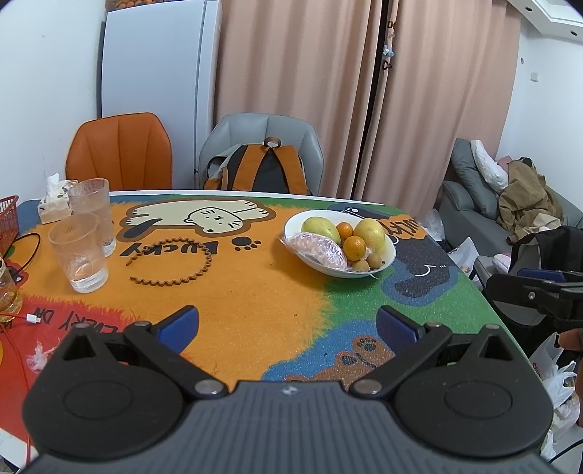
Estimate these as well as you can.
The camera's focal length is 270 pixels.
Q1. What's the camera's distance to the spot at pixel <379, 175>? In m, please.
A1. 1.835 metres

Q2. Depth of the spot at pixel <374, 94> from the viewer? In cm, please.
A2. 153.9 centimetres

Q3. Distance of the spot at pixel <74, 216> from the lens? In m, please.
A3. 0.319 metres

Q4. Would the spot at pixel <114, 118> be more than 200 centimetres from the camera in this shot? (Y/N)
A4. N

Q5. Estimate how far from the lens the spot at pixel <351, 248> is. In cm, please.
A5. 41.6 centimetres

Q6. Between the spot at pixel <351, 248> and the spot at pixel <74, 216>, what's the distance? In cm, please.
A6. 44.0 centimetres

